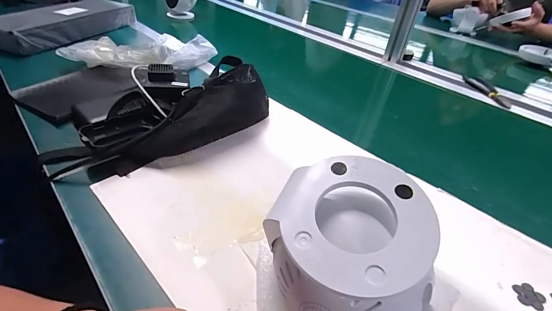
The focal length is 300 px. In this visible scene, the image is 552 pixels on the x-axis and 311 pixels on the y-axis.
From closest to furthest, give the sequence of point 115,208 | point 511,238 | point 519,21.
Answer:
point 115,208, point 511,238, point 519,21

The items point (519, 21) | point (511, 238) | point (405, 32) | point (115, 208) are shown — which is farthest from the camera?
point (519, 21)

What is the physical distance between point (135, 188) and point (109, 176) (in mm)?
43

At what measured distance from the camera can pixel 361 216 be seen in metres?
0.21

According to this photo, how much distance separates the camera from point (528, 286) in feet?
1.07

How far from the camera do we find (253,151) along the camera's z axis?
456 millimetres

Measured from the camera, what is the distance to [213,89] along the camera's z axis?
461 mm

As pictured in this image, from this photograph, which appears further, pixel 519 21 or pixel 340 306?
pixel 519 21

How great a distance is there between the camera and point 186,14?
3.412 ft

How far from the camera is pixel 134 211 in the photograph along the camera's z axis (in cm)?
32.9

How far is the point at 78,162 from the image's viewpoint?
0.38m

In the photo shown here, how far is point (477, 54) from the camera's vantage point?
1.22 metres

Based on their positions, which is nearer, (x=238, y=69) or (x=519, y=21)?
(x=238, y=69)

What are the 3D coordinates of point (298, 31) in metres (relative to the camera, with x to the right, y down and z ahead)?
(0.073, -0.425, 1.024)

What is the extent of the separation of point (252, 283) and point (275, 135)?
260mm

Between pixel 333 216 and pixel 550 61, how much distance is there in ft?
3.75

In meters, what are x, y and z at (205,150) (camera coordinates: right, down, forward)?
(-0.105, -0.008, 0.437)

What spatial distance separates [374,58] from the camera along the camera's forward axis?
88.4cm

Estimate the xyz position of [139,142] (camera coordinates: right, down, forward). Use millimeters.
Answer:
(-188, -17, 400)

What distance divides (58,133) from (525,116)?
0.88 meters

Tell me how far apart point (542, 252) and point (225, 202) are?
0.36 meters

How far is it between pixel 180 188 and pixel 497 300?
352 mm

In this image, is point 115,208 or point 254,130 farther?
point 254,130
